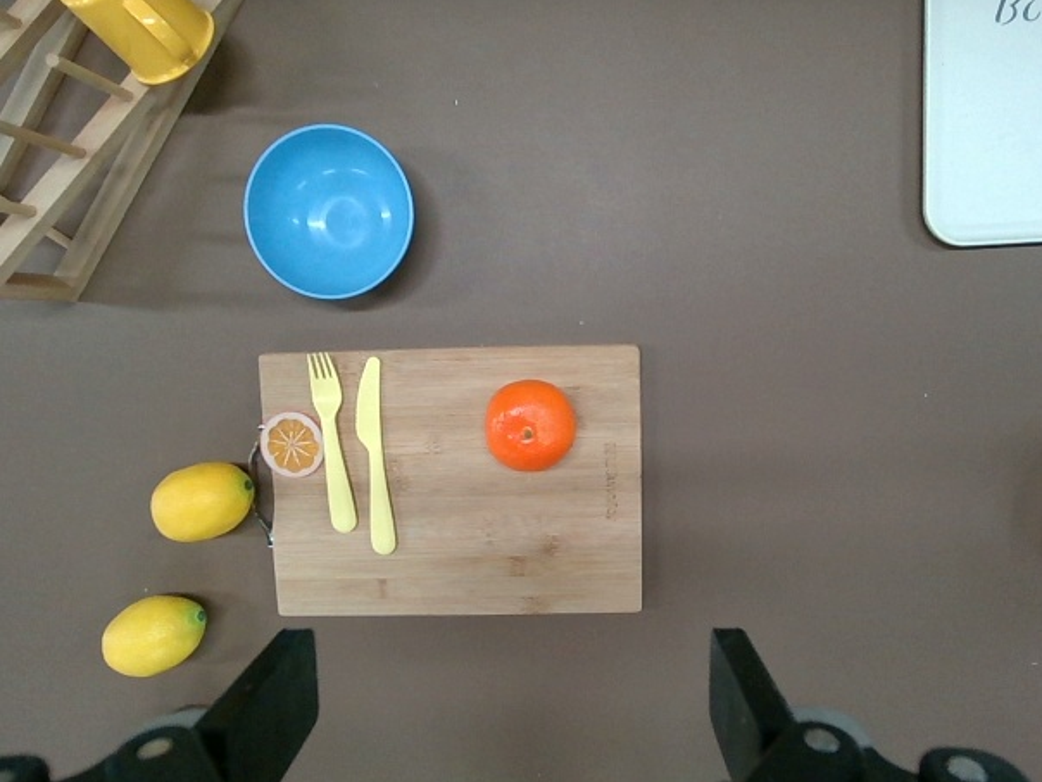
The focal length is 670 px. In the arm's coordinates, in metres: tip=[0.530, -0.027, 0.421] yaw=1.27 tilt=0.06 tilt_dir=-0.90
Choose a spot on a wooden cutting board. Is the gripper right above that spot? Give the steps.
Wooden cutting board: pixel (495, 539)
Going straight down, the gripper lands at: (561, 402)
Offset right in the picture ≈ -0.062 m
Offset up in the picture ≈ -0.127 m
Picture right, in the arm's axes = (cos(yaw), sin(yaw)) = (cos(1.27), sin(1.27)) = (0.296, 0.955)
Picture up, in the arm's axes = (-sin(yaw), cos(yaw)) = (-0.955, 0.296)
Move = offset right × picture right + offset up × picture up = -0.062 × (0.296, 0.955) + (-0.127) × (-0.955, 0.296) = (0.103, -0.097) m
New position = tip + move = (0.530, -0.027) + (0.103, -0.097) = (0.633, -0.124) m
Length of the move = √(0.103² + (-0.097)²) = 0.141 m
Lined up (within 0.02 m)? 0.141 ≥ 0.02, so no
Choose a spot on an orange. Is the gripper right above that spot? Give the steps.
Orange: pixel (530, 416)
Going straight down, the gripper lands at: (561, 402)
Offset right in the picture ≈ -0.025 m
Offset up in the picture ≈ -0.009 m
Picture right, in the arm's axes = (cos(yaw), sin(yaw)) = (cos(1.27), sin(1.27)) = (0.296, 0.955)
Picture up, in the arm's axes = (-sin(yaw), cos(yaw)) = (-0.955, 0.296)
Move = offset right × picture right + offset up × picture up = -0.025 × (0.296, 0.955) + (-0.009) × (-0.955, 0.296) = (0.001, -0.027) m
New position = tip + move = (0.530, -0.027) + (0.001, -0.027) = (0.531, -0.054) m
Length of the move = √(0.001² + (-0.027)²) = 0.027 m
Lined up (within 0.02 m)? 0.027 ≥ 0.02, so no
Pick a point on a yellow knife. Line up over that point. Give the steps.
Yellow knife: pixel (370, 418)
Going straight down, the gripper lands at: (561, 402)
Offset right in the picture ≈ -0.169 m
Offset up in the picture ≈ -0.017 m
Picture right, in the arm's axes = (cos(yaw), sin(yaw)) = (cos(1.27), sin(1.27)) = (0.296, 0.955)
Picture up, in the arm's axes = (-sin(yaw), cos(yaw)) = (-0.955, 0.296)
Move = offset right × picture right + offset up × picture up = -0.169 × (0.296, 0.955) + (-0.017) × (-0.955, 0.296) = (-0.034, -0.166) m
New position = tip + move = (0.530, -0.027) + (-0.034, -0.166) = (0.496, -0.193) m
Length of the move = √((-0.034)² + (-0.166)²) = 0.169 m
Lined up before the move (within 0.02 m)? 0.169 ≥ 0.02, so no
